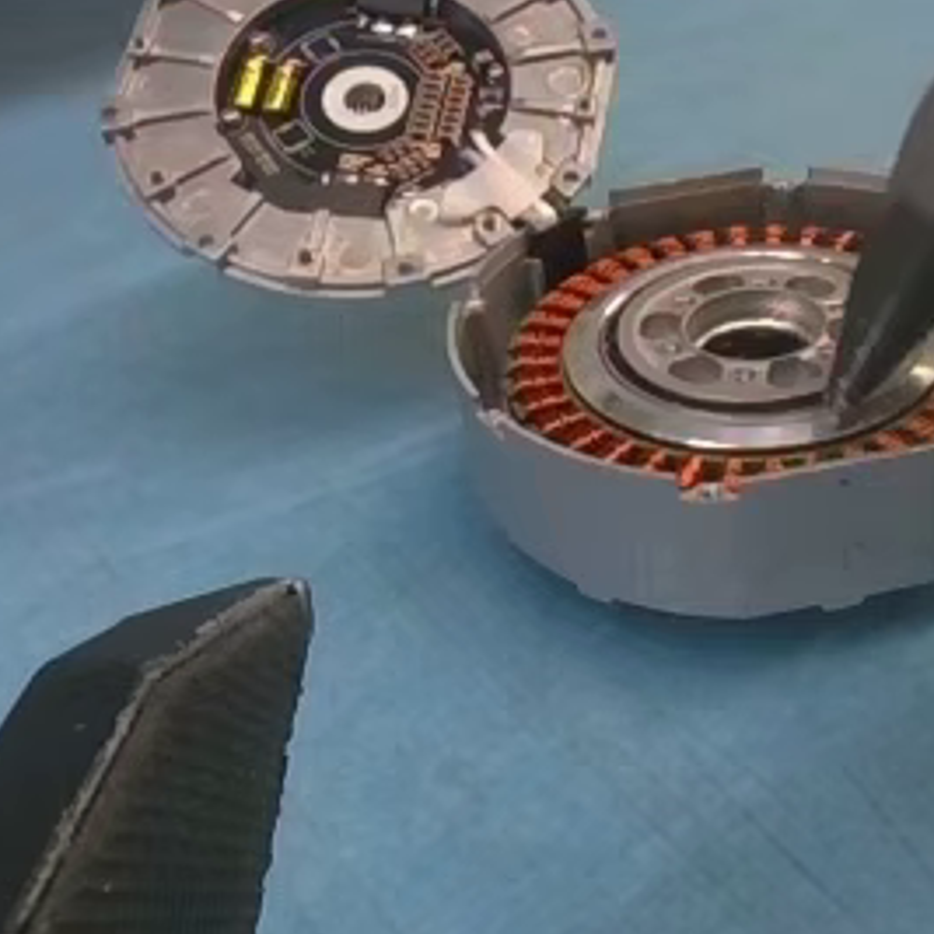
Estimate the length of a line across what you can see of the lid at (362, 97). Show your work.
Actual size ≈ 9.0 cm
Endpoints: (129, 51), (599, 145)
Apparent size = √((599 - 129)² + (145 - 51)²) = 479 px
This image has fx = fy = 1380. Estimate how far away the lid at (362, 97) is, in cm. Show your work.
Distance from the camera = focal length · actual size / apparent size = 1380 · 9.0 / 479 = 25.9 cm
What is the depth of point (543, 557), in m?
0.20
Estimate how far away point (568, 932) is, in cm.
16.5
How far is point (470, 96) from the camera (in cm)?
25.5
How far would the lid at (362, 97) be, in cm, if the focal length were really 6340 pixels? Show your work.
Distance from the camera = focal length · actual size / apparent size = 6340 · 9.0 / 479 = 119.1 cm
